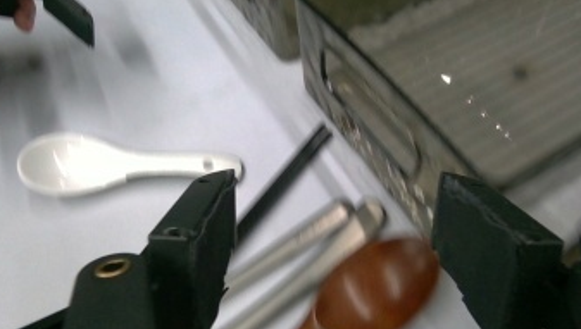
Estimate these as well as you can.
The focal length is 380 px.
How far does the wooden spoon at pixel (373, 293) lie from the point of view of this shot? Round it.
7 in
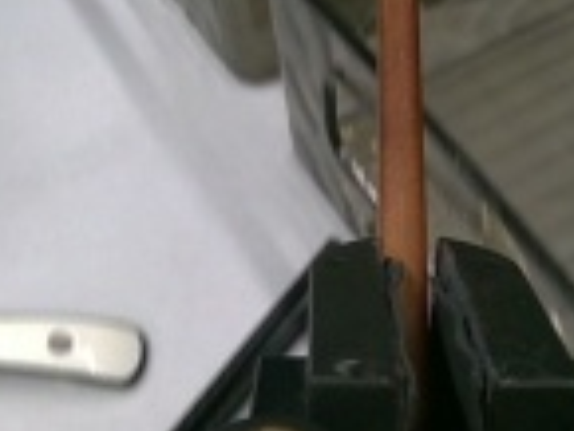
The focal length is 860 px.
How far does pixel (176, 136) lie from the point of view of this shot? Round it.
11 in
